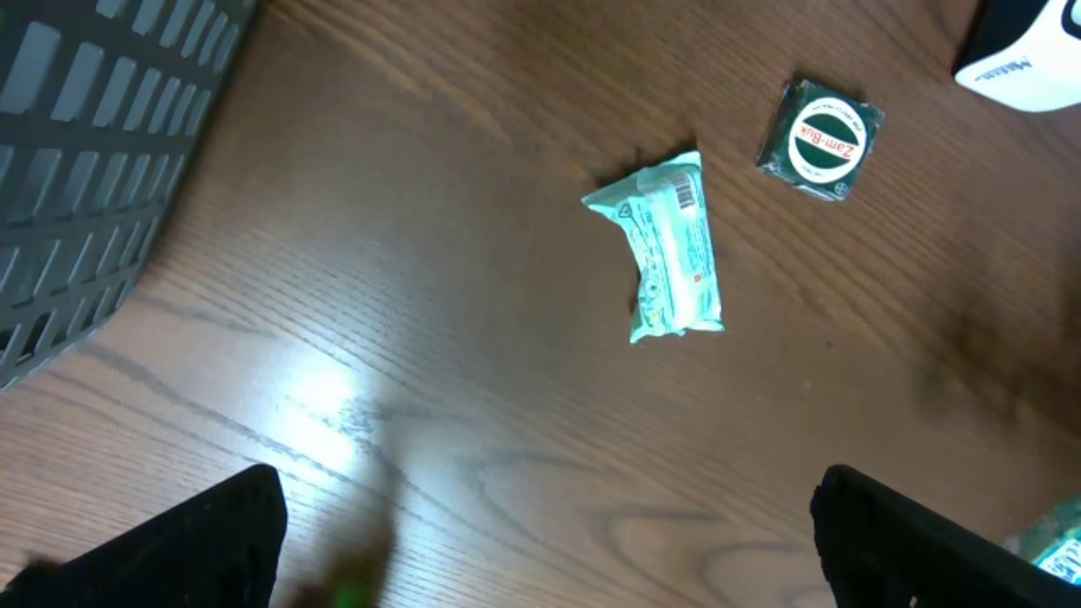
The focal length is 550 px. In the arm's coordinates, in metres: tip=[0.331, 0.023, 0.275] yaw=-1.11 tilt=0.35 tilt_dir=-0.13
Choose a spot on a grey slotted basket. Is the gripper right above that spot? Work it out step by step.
Grey slotted basket: at (114, 65)
Spot straight below the gripper: (459, 285)
Offset right in the image ≈ -0.131 m
Offset up in the image ≈ 0.101 m
Image right, in the arm's axes = (cos(yaw), sin(yaw)) = (cos(-1.11), sin(-1.11)) = (0.445, -0.896)
Image up, in the arm's axes = (-sin(yaw), cos(yaw)) = (0.896, 0.445)
Move = offset right * image right + offset up * image up = -0.131 * (0.445, -0.896) + 0.101 * (0.896, 0.445) = (0.032, 0.162) m
New position = tip + move = (0.331, 0.023) + (0.032, 0.162) = (0.363, 0.185) m
Distance to move = sqrt(0.032^2 + 0.162^2) = 0.165 m
Lined up (within 0.02 m)? 0.165 >= 0.02, so no
